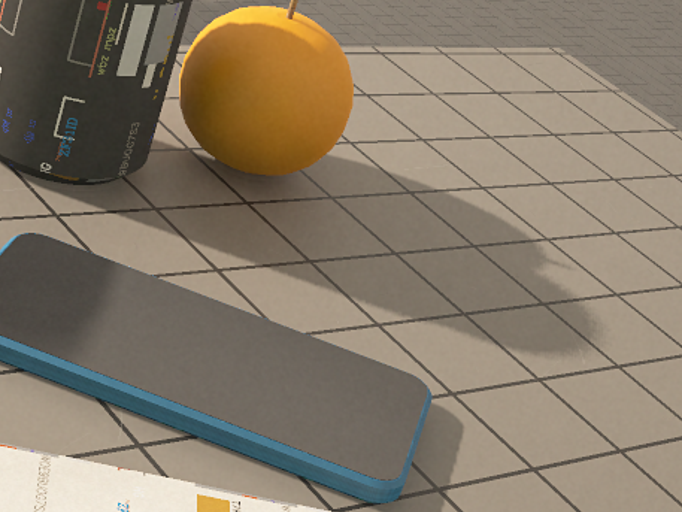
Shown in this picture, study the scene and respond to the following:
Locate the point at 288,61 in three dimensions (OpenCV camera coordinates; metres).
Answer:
(-0.019, -0.071, 0.653)

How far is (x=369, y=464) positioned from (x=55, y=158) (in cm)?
17.5

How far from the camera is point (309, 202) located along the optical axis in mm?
683

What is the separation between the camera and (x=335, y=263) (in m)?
0.644

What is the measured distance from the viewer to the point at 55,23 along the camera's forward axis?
600 millimetres

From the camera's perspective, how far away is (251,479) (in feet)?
1.676

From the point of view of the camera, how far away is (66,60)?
605 mm

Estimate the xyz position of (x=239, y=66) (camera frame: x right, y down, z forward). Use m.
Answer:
(-0.037, -0.069, 0.652)

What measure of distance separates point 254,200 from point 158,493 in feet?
0.650

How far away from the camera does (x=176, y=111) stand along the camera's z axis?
71.9cm

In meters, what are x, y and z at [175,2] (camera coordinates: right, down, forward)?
(-0.057, -0.087, 0.612)

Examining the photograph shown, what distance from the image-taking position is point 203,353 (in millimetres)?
547

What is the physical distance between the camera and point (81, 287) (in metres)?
0.559

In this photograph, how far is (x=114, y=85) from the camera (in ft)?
2.014
